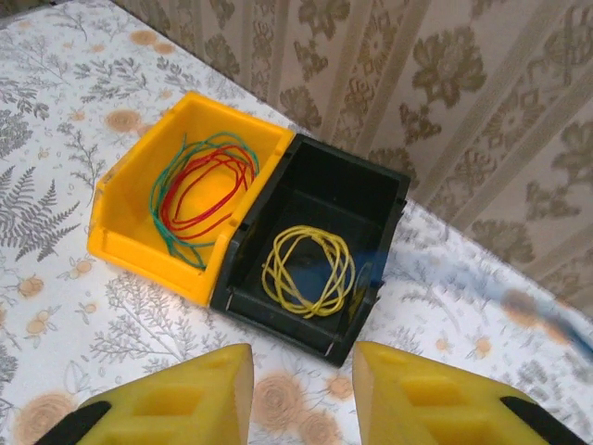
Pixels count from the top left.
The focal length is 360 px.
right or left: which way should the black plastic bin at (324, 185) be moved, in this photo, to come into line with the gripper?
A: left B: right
A
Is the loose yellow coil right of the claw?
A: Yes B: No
A
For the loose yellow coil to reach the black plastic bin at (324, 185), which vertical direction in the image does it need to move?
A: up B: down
A
